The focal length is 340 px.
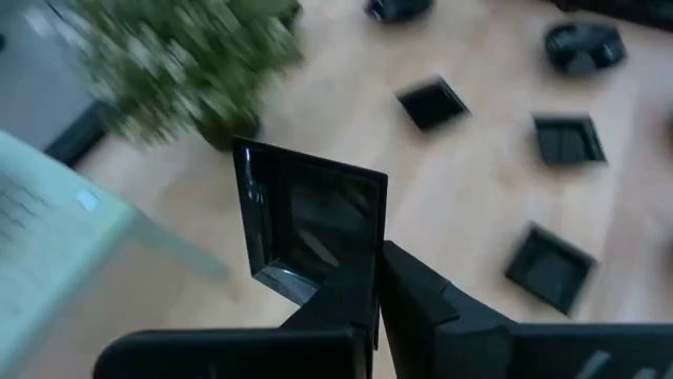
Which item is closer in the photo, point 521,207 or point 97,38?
point 97,38

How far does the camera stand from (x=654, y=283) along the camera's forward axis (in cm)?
30.0

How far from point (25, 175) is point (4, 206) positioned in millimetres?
21

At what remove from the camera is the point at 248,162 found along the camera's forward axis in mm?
124

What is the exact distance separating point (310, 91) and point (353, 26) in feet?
0.42

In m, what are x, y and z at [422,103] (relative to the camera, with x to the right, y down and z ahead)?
(0.097, -0.104, 0.397)

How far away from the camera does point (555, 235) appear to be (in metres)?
0.32

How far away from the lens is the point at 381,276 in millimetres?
92

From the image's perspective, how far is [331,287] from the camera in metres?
0.07

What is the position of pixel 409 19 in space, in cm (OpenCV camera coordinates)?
(9.5, -23.4, 45.9)

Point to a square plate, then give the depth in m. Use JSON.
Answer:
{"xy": [312, 215], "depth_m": 0.121}

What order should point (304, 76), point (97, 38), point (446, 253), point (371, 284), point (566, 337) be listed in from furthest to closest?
point (304, 76) → point (446, 253) → point (97, 38) → point (371, 284) → point (566, 337)

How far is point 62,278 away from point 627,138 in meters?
0.51

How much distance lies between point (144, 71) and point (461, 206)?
294mm

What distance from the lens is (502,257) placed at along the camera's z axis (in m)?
0.32

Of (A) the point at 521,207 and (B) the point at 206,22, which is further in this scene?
(A) the point at 521,207

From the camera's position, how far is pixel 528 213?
0.34 m

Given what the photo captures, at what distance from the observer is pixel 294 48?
0.911 ft
